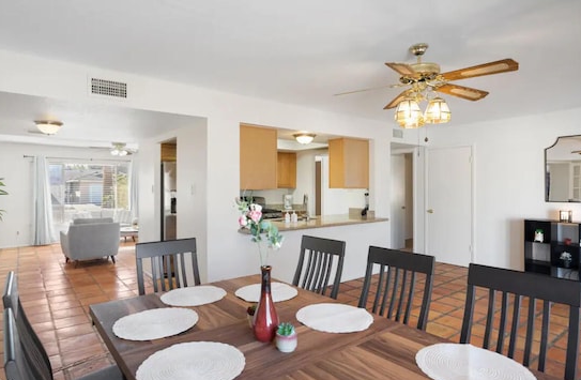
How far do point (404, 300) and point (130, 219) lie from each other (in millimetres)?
7138

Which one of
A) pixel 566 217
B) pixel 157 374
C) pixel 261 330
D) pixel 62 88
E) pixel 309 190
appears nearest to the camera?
pixel 157 374

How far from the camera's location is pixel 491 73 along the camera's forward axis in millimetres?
2188

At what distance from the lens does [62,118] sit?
344 cm

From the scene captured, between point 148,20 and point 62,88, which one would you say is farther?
point 62,88

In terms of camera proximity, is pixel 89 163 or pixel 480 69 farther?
pixel 89 163

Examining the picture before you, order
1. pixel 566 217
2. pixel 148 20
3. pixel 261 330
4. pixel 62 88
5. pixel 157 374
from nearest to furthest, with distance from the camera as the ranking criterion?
pixel 157 374 → pixel 261 330 → pixel 148 20 → pixel 62 88 → pixel 566 217

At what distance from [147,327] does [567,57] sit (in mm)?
3366

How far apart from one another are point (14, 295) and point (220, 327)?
808mm

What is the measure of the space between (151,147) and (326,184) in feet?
11.3

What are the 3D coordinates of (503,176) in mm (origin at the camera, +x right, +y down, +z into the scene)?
(3059, -206, 5184)

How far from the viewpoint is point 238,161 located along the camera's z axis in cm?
369

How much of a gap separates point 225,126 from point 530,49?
2622mm

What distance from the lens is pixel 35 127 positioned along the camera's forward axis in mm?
3948

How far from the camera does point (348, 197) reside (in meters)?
7.05

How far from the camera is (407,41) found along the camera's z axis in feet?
7.79

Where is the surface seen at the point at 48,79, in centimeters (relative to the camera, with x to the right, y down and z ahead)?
(-182, -83, 258)

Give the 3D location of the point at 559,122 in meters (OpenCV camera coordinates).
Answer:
(3.48, -0.88, 4.67)

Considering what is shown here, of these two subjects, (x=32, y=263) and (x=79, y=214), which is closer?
(x=32, y=263)

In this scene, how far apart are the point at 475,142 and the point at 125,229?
7195mm

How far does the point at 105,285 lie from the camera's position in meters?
4.57

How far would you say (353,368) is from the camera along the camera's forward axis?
1226 mm

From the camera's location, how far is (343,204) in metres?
7.15
